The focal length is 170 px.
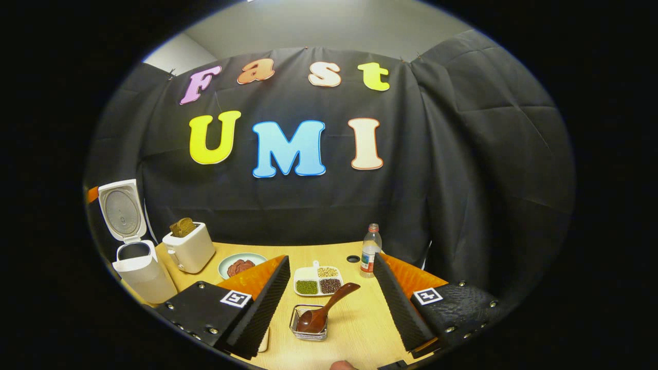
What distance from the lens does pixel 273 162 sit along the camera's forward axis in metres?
0.738

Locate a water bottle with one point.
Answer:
[369,256]

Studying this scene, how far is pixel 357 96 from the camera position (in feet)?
2.502

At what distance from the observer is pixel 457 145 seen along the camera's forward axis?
0.587 metres

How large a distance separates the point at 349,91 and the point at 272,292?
37.94 inches

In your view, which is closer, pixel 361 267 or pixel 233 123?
pixel 361 267

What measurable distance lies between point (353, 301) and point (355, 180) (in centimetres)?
59.9

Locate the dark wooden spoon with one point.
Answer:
[327,308]

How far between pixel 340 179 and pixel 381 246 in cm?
43.1

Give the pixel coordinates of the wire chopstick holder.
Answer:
(310,336)

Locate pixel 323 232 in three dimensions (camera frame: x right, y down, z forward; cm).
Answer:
(-3.1, 24.7, 79.5)

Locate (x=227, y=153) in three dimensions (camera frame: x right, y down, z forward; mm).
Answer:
(-497, -188, 679)

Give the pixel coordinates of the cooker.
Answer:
(141, 270)

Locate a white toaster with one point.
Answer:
(189, 249)

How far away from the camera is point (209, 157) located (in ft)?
2.159

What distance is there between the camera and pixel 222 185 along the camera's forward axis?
697mm

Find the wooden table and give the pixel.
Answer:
(360, 329)

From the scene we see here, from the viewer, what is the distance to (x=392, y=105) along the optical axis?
788mm

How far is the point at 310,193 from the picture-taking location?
0.770 meters

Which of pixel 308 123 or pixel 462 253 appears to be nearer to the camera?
pixel 462 253

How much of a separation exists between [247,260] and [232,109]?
31.92 inches

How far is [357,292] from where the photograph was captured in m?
0.386

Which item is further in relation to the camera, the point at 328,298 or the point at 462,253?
the point at 462,253
